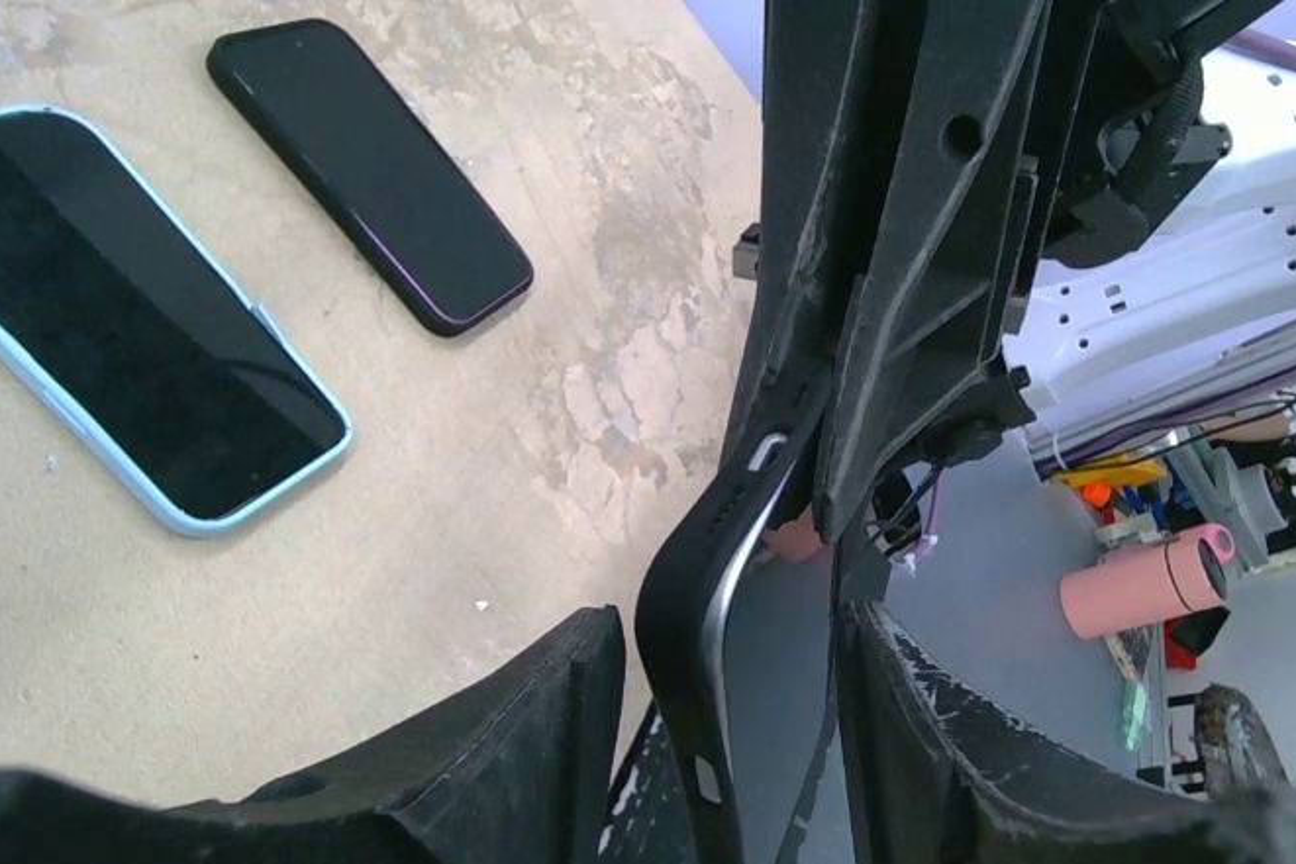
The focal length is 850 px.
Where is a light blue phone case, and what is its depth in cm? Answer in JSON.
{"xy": [120, 324], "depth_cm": 28.1}
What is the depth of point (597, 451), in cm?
44.1
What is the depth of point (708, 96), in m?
0.66
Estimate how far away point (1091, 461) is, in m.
0.89
